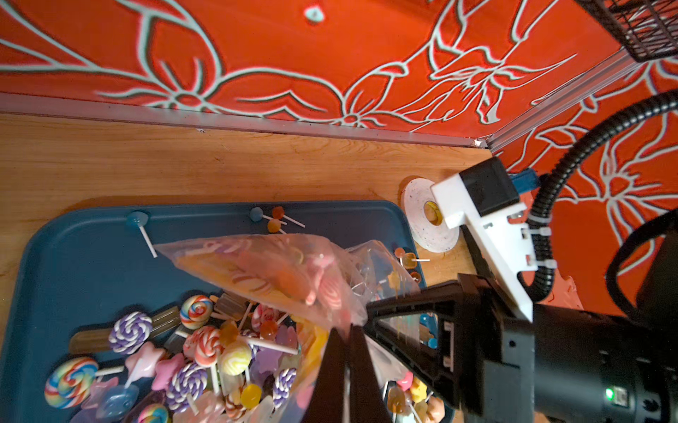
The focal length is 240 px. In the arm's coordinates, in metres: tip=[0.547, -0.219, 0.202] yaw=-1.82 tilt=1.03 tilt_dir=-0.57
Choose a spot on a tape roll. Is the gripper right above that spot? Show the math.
Tape roll: at (429, 219)
Where the gripper would land: (274, 338)
Gap right in the image ≈ 0.245 m
Gap up in the image ≈ 0.164 m
Image right, in the arm's axes = (cos(yaw), sin(yaw)) = (cos(-1.82), sin(-1.82)) = (-0.247, -0.969)
Image up, in the arm's axes = (-sin(yaw), cos(yaw)) = (0.969, -0.247)
Move = gap right × image right + gap up × image up = 0.245 × (-0.247, -0.969) + 0.164 × (0.969, -0.247) = (0.098, -0.278) m
Target = tip + move = (0.547, -0.219) + (0.098, -0.278) = (0.645, -0.497) m
Length of the move = √(0.098² + (-0.278)²) = 0.295 m
Lined up (within 0.02 m)? 0.295 ≥ 0.02, so no
